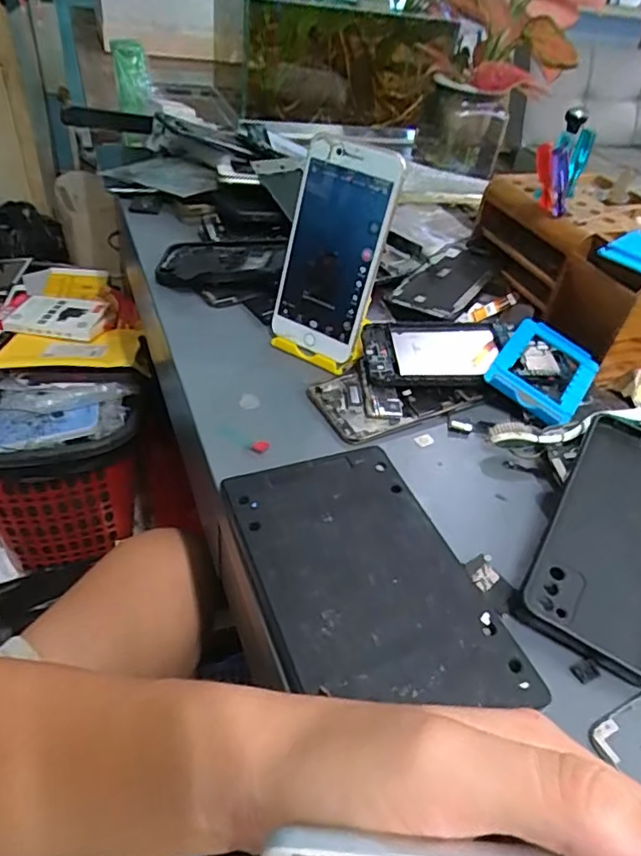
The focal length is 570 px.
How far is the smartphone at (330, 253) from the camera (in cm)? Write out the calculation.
Opposite edges: (363, 144), (308, 363)
True span across the view: about 17.1 cm
Apparent span = sqrt((363 - 308)^2 + (363 - 144)^2) = 226 px
Depth = focal length * true span / apparent span = 570 * 17.1 / 226 = 43.1 cm
